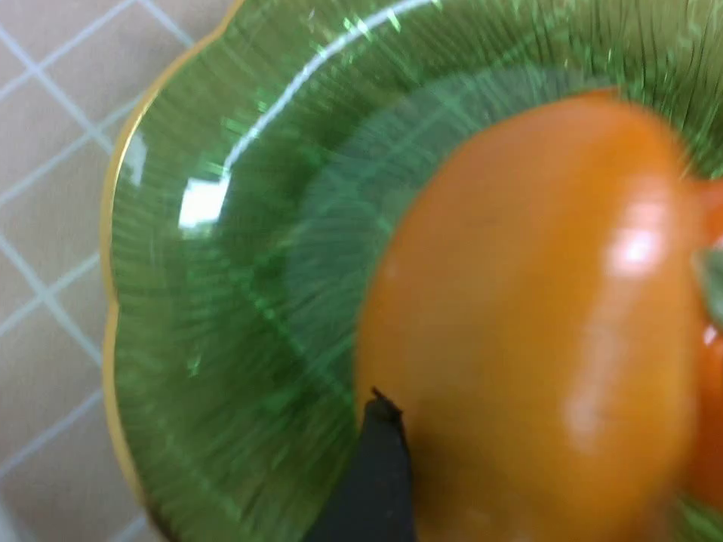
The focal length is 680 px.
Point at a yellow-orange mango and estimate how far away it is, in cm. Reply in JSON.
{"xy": [534, 330], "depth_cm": 10.1}
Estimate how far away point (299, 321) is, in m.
0.225
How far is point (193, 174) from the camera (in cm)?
22.3
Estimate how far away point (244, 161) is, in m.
0.231
